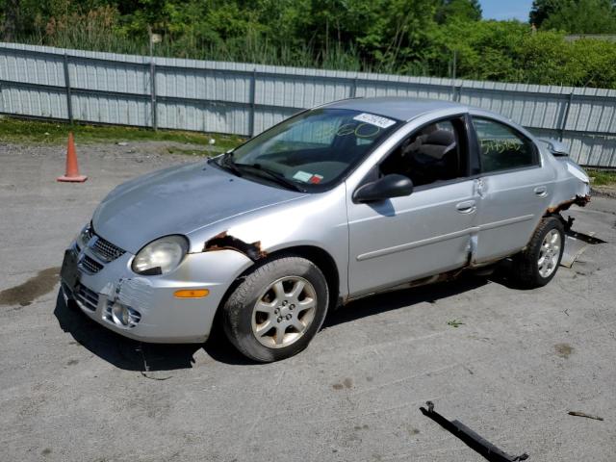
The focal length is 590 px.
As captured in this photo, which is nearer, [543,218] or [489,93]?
[543,218]

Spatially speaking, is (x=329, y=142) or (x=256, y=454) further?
(x=329, y=142)

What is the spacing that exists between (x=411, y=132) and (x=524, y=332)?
1.79 m

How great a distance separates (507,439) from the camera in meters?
3.23

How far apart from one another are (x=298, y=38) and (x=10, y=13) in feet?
27.4

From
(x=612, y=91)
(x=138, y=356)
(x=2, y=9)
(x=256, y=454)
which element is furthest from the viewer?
(x=2, y=9)

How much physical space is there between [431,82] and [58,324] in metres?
10.3

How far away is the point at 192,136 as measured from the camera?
13273 mm

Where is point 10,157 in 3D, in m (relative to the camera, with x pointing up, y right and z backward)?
(1.23, -4.99, -9.88)

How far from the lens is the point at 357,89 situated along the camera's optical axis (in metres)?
12.8

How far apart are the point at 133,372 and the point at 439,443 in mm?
1859

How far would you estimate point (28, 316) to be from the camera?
168 inches

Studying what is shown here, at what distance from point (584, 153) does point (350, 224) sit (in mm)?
10302

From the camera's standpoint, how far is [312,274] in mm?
3756

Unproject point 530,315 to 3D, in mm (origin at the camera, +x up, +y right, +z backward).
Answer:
(-699, 1851, -4898)

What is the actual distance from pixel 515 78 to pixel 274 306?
45.7ft

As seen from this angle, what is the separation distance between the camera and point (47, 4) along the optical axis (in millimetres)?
18969

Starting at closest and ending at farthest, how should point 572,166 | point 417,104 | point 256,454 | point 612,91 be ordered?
point 256,454 < point 417,104 < point 572,166 < point 612,91

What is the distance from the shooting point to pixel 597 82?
15078mm

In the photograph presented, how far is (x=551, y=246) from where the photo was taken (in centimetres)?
543

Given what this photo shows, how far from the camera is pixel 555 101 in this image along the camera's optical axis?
485 inches

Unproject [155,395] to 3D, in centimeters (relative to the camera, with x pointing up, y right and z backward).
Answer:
(-95, -89, -343)

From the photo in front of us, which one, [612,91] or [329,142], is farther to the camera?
[612,91]
